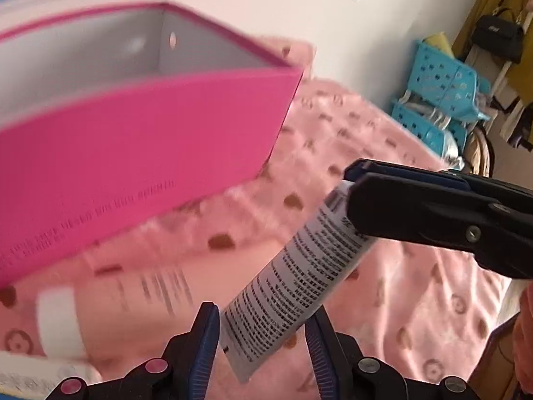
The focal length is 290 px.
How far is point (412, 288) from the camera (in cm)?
21.7
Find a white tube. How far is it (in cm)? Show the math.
Position in the image: (293, 276)
Edge pixels: (272, 260), (321, 305)
Span in pixels = sqrt((321 - 272)^2 + (305 - 260)^2) = 67 px
Actual span: about 2.4 cm
Depth = focal length * actual span / span in pixels = 290 * 2.4 / 67 = 10.4 cm
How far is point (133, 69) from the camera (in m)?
0.312
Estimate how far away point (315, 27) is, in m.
0.457
